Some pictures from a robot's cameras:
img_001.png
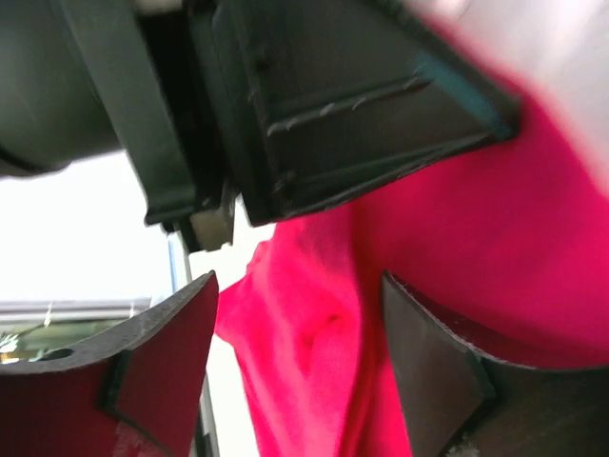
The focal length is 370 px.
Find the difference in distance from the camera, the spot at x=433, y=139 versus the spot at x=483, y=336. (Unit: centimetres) 2.4 cm
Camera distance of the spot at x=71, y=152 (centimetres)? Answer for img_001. 8.5 cm
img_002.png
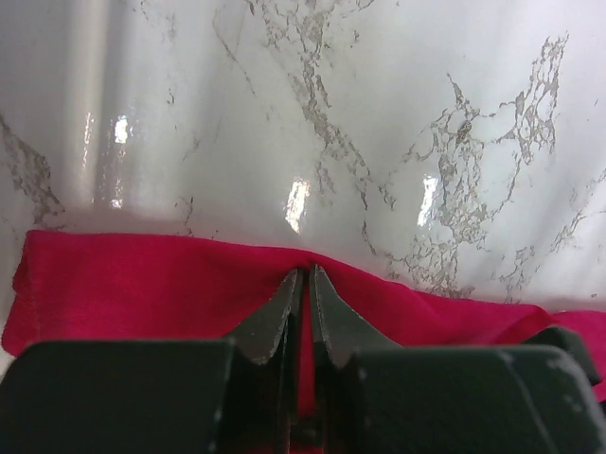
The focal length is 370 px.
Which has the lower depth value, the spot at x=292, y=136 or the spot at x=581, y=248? the spot at x=292, y=136
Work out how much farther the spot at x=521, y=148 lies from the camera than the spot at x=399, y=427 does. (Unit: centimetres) 13.4 cm
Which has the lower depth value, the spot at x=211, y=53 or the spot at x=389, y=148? the spot at x=211, y=53
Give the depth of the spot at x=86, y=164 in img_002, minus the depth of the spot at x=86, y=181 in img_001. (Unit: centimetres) -42.0 cm
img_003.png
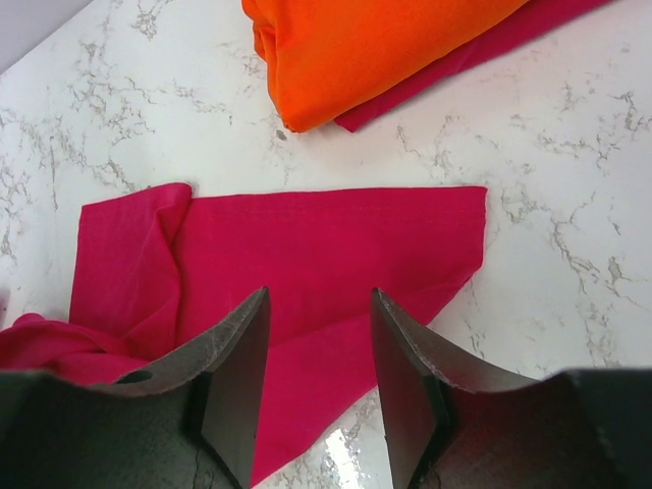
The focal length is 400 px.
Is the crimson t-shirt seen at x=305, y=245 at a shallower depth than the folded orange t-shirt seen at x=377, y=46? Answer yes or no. no
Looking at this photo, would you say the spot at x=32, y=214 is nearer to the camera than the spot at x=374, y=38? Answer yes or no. no
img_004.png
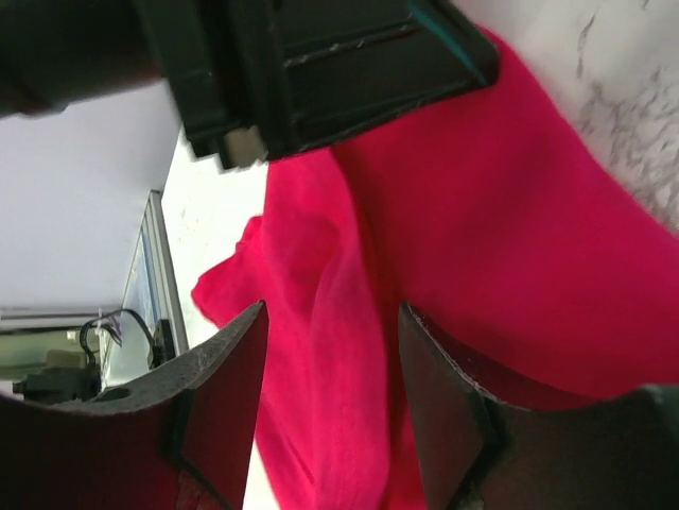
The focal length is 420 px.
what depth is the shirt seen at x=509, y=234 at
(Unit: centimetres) 13.2 cm
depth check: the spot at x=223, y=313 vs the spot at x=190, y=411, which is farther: the spot at x=223, y=313
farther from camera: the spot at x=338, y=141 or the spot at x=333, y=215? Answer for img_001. the spot at x=333, y=215
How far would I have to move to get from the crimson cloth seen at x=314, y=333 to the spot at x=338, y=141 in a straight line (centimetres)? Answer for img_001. 11.3 cm
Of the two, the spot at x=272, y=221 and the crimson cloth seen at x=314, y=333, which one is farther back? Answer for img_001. the crimson cloth seen at x=314, y=333
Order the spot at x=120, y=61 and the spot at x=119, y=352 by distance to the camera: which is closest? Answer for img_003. the spot at x=119, y=352
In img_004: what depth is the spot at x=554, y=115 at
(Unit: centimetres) 12.5 cm
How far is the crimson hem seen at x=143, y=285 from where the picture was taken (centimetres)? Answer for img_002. 12.9 cm
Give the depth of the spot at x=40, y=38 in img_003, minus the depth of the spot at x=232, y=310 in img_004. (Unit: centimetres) 22.9 cm
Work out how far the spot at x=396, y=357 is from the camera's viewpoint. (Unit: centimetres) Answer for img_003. 9.7 cm
